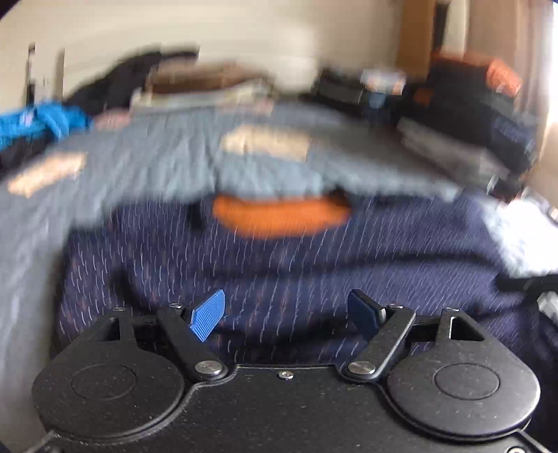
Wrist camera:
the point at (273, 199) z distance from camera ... 31 centimetres
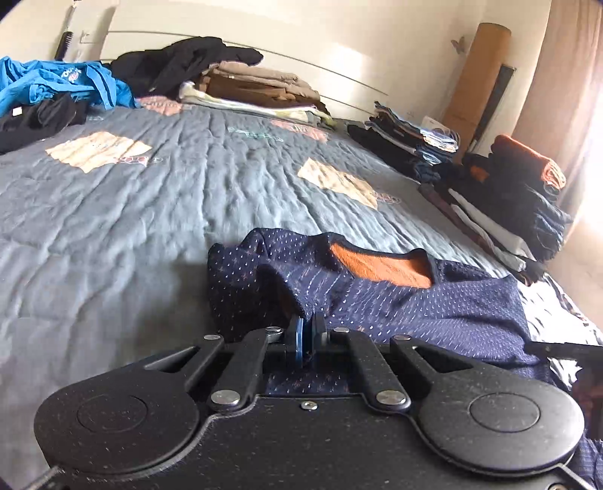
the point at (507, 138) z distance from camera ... 60 centimetres
